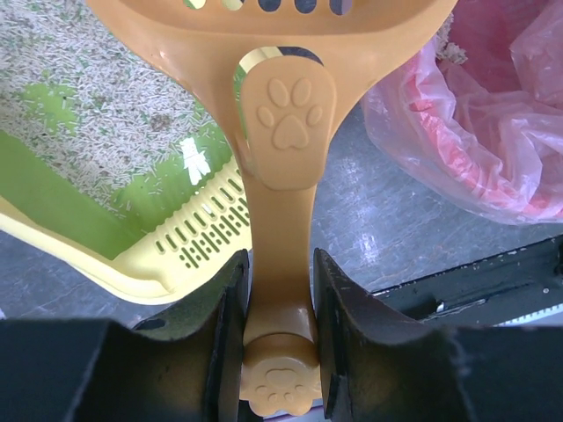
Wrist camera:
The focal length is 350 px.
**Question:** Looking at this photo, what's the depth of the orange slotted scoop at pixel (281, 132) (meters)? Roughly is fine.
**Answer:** 0.09 m

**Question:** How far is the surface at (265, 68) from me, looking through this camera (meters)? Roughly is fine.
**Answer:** 0.08 m

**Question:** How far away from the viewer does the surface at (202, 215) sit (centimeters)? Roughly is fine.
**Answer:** 34 cm

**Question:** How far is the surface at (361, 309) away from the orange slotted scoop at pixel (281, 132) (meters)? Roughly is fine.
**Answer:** 0.05 m

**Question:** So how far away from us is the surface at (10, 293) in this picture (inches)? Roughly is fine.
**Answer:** 17 in

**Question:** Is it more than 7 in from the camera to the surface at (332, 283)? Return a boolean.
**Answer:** false

